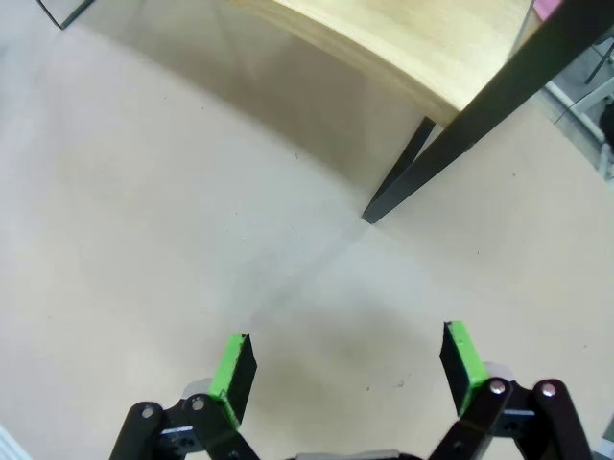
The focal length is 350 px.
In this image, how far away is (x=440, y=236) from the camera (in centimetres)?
23.6

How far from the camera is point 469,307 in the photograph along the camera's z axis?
0.759ft

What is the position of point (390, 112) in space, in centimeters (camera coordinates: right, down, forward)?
(6.7, -9.5, 24.3)

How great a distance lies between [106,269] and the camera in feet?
0.757

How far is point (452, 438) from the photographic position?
0.233ft

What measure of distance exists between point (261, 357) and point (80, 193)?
18.8cm

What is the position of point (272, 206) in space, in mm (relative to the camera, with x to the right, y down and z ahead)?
(-19, -23, 237)

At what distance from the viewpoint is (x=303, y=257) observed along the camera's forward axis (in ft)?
0.766

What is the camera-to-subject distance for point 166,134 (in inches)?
9.48

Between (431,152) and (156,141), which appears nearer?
(431,152)

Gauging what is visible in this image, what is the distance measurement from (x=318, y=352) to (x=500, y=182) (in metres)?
0.189

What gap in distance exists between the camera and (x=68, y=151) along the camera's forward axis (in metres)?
0.239

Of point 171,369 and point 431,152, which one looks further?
point 171,369

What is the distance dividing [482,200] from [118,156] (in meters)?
0.279

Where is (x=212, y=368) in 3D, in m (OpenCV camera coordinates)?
(-0.061, 0.088, 0.225)

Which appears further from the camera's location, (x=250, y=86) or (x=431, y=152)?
(x=250, y=86)

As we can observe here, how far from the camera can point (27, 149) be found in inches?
9.40

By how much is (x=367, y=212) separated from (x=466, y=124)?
0.131 m

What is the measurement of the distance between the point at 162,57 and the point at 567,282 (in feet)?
1.273

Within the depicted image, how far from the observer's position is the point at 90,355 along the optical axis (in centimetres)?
22.4
